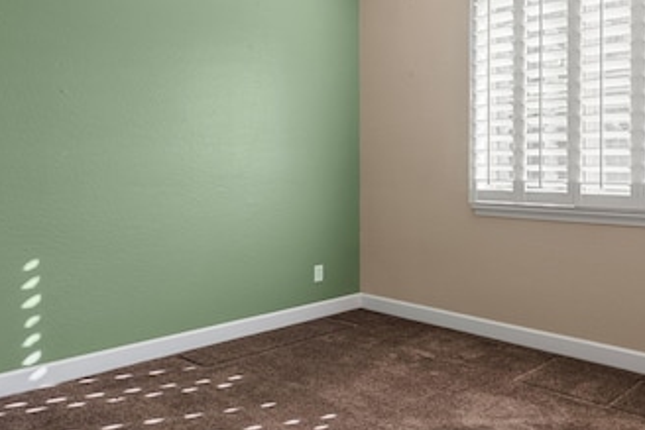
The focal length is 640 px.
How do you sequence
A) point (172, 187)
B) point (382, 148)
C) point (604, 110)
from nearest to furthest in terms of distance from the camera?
point (604, 110)
point (172, 187)
point (382, 148)

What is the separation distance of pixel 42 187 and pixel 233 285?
4.17ft

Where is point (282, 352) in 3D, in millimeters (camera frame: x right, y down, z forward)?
(-209, 795, 3930)

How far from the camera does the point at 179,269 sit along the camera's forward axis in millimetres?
4009

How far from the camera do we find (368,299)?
4.87 m

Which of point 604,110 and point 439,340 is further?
point 439,340

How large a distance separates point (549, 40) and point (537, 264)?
1.32 meters

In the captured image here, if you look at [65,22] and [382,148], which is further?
[382,148]

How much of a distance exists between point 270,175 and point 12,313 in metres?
1.64

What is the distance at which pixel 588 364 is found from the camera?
3419mm

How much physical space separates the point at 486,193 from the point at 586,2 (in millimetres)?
1297

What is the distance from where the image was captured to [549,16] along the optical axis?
11.3 feet

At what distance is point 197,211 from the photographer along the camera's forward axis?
4.06 meters

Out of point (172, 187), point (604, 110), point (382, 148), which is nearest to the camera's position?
point (604, 110)

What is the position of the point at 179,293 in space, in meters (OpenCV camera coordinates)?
(-0.80, 0.45, 4.02)

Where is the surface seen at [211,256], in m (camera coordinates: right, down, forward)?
(-0.65, 0.24, 4.14)

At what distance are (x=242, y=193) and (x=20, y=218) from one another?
1265 mm

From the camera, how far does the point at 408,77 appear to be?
4.43 m

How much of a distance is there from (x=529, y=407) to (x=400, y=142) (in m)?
2.19

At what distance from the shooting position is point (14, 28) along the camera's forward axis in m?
3.34

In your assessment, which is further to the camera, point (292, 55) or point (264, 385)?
point (292, 55)

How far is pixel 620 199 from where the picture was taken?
320cm

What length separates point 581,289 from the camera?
349 centimetres
